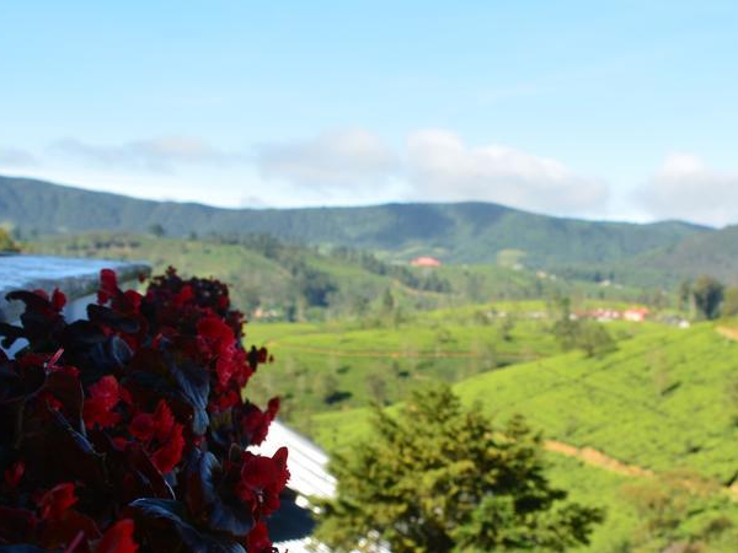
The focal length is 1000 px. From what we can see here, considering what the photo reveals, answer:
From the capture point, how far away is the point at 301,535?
14.9 feet

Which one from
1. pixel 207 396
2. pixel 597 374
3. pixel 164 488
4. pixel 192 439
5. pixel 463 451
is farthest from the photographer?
pixel 597 374

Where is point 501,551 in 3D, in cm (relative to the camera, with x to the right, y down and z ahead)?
(237, 493, 1760)

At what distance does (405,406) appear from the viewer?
70.6 feet

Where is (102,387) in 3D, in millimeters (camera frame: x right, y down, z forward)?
(-315, 134, 1224)

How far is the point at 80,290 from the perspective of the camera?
10.9 feet

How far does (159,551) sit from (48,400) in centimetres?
21

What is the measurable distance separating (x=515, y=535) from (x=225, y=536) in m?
17.7

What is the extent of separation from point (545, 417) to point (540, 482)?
39948mm

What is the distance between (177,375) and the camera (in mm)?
1621

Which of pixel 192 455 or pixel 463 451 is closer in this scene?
pixel 192 455

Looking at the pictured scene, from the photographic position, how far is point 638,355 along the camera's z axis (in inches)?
2722

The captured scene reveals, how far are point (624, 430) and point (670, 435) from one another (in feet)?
8.70

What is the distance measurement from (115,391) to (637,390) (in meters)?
63.6

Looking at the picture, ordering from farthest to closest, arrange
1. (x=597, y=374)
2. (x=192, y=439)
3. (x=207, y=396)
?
1. (x=597, y=374)
2. (x=207, y=396)
3. (x=192, y=439)

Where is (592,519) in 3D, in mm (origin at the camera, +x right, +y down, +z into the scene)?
(4265, 4642, 18656)

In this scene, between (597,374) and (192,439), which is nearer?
(192,439)

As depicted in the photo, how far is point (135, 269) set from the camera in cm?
527

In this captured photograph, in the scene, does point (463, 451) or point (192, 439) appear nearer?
point (192, 439)

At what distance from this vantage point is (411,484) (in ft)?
60.0

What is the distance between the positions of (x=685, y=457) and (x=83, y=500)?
53600 mm

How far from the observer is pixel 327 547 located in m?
19.5

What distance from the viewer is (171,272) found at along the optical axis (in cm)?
537
